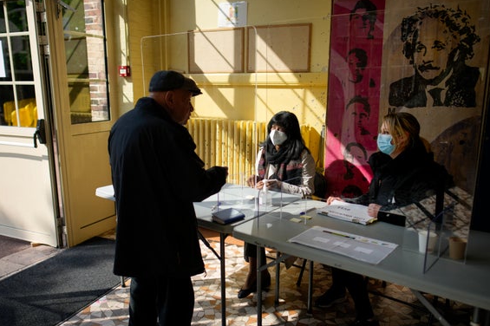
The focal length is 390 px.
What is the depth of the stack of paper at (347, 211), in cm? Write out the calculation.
Edges: (321, 208), (376, 219)
True span ≈ 32.4 cm
Span in pixels = √((376 − 321)² + (219 − 208)²) = 56 px
Distance = focal length × true span / span in pixels = 390 × 32.4 / 56 = 225.6 cm
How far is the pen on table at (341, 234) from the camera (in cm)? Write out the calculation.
Edges: (322, 230), (355, 237)
True span ≈ 16.3 cm
Span in pixels = √((355 − 322)² + (237 − 230)²) = 34 px
Distance = focal length × true span / span in pixels = 390 × 16.3 / 34 = 187.0 cm
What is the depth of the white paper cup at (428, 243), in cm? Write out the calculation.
Edges: (424, 230), (424, 253)
True span ≈ 9.7 cm
Span in pixels = 253 − 230 = 23 px
Distance = focal length × true span / span in pixels = 390 × 9.7 / 23 = 164.5 cm
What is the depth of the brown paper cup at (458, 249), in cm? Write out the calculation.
Edges: (457, 236), (457, 260)
True span ≈ 9.9 cm
Span in pixels = 260 − 236 = 24 px
Distance = focal length × true span / span in pixels = 390 × 9.9 / 24 = 160.9 cm
